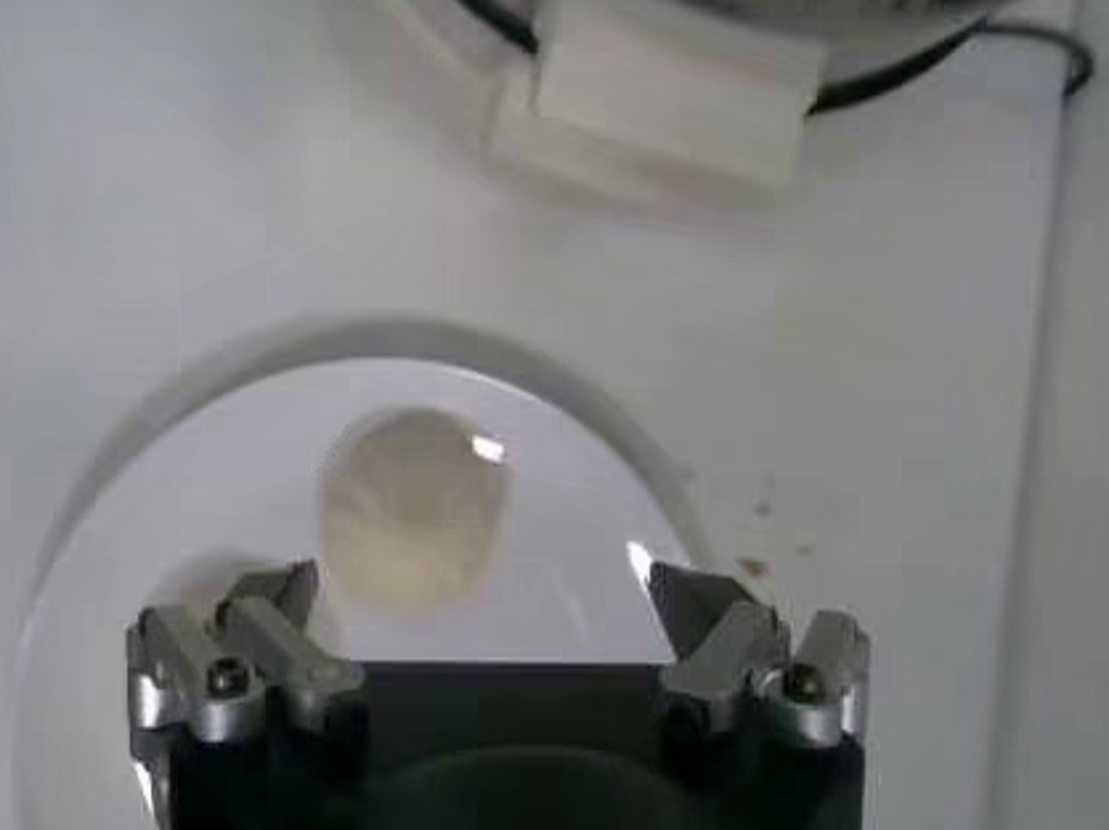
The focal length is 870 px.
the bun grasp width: 3.3 inches
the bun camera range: 15.5 inches
